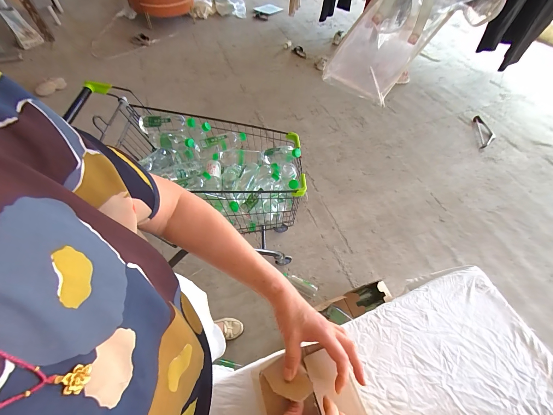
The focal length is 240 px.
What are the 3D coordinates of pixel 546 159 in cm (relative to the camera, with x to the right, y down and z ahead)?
(220.4, -39.1, 199.1)

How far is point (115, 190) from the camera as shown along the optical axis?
258mm

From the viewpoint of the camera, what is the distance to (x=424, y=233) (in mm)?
1616

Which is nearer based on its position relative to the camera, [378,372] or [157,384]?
[157,384]

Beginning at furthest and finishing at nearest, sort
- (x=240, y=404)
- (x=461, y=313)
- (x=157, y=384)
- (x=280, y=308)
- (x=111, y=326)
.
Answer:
(x=461, y=313), (x=240, y=404), (x=280, y=308), (x=157, y=384), (x=111, y=326)

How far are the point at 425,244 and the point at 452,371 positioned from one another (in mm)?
1139

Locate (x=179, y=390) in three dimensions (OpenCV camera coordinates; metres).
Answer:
(-0.113, 0.213, 0.285)

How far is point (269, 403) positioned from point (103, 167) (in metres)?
0.355

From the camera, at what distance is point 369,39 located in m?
0.659

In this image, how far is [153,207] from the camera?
0.324 m

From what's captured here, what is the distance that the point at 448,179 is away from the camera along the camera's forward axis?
73.13 inches

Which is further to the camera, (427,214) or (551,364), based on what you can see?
(427,214)

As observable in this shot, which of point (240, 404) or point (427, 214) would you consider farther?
point (427, 214)

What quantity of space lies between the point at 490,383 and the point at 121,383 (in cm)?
77.2

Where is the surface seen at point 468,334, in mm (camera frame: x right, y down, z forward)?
(490, 324, 624)

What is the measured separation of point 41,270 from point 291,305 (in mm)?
277

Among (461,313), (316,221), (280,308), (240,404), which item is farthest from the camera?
(316,221)

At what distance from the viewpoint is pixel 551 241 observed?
5.440 feet

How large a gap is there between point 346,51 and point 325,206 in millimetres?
1102

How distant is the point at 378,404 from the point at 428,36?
36.51 inches

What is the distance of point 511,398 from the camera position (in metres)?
0.554

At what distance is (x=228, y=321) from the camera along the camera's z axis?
3.950 feet

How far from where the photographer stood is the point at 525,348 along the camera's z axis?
2.014 ft
